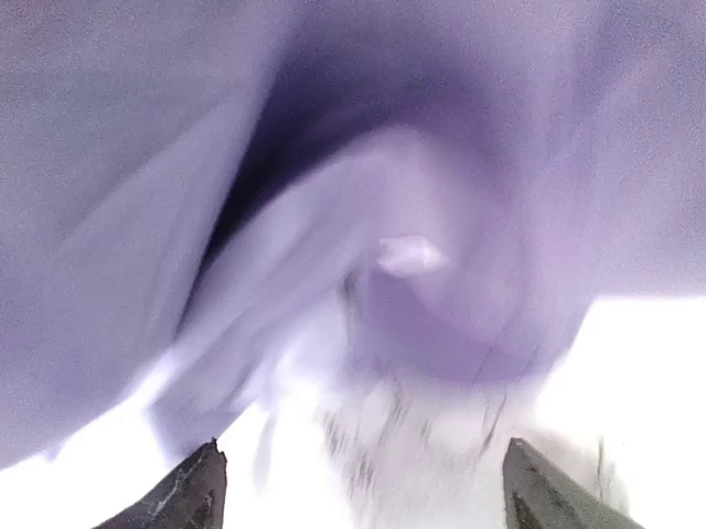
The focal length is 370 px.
Does the gap between the lens and the point at (x=511, y=470) exceed 5 in? Answer yes or no. No
Estimate depth: the point at (x=594, y=483). Reply in plain English. The depth is 3.2 in.
What depth would a depth sensor at the camera report for the point at (x=509, y=463)? Reply in plain English. It's roughly 3.4 in from the lens.
How much further away from here is the point at (x=298, y=442) than the point at (x=645, y=303)? Reply in plain English. It's 1.9 in deeper.
